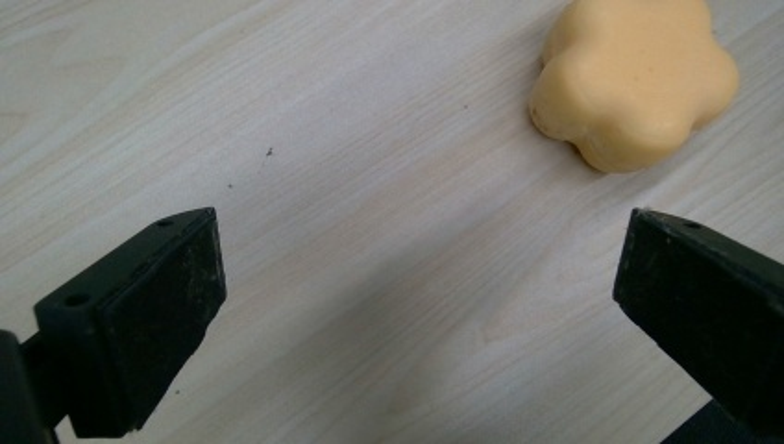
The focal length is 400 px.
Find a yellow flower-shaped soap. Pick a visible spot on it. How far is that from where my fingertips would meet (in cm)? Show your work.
Where the fingertips would meet: at (428, 229), depth ≈ 11.2 cm
Yellow flower-shaped soap: at (638, 80), depth ≈ 13.7 cm
Ahead = object depth - fingertip depth = 13.7 - 11.2 = 2.5 cm
Right of the fingertips ≈ 7.5 cm
Down from the fingertips ≈ -5.1 cm
Straight-line distance = √(ahead² + right² + down²) = √(2.5² + 7.5² + (-5.1)²) = 9.4 cm
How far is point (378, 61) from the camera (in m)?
0.17
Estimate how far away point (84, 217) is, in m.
0.15
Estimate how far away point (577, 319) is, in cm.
15.5
